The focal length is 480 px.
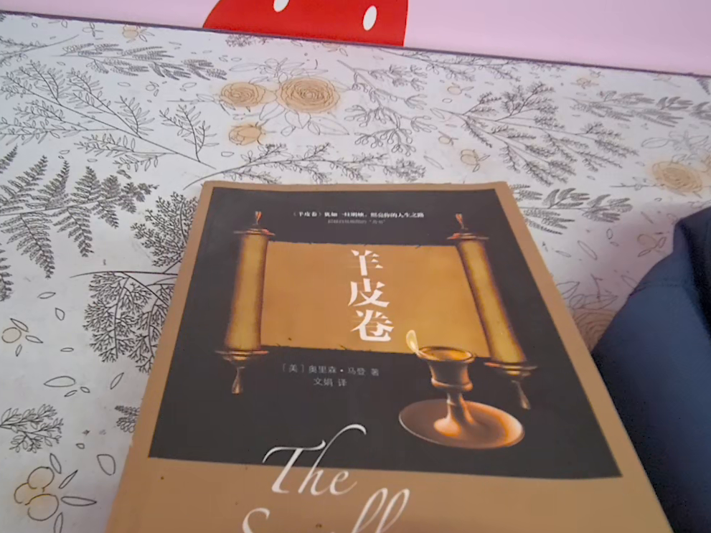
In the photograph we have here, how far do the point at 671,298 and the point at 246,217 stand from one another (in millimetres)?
163

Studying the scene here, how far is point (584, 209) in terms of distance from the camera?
0.279 metres

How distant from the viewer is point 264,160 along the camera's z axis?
0.904 feet

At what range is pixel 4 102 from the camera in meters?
0.282

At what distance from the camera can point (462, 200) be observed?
0.786ft

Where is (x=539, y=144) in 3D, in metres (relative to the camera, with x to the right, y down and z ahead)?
(0.107, -0.064, 0.316)

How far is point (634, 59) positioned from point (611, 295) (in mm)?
269

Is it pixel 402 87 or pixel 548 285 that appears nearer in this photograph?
pixel 548 285

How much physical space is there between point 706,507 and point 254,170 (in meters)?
0.230

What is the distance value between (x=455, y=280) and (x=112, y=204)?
17.0 centimetres

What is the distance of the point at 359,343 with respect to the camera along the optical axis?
0.167m

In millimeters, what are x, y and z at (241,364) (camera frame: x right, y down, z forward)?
(-38, 31, 151)

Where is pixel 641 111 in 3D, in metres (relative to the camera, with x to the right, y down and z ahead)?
(0.182, -0.089, 0.355)

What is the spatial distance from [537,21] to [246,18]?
8.72 inches

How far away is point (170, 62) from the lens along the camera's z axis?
33.0cm

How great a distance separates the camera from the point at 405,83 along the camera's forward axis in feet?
1.136

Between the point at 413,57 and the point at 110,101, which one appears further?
the point at 413,57

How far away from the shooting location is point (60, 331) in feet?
0.606

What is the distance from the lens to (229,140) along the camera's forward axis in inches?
11.11

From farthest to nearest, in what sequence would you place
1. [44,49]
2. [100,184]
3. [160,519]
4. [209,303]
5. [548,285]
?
[44,49], [100,184], [548,285], [209,303], [160,519]

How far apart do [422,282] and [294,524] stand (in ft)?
0.354

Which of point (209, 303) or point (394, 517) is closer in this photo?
point (394, 517)

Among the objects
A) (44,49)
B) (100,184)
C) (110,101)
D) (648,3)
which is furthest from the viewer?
(648,3)
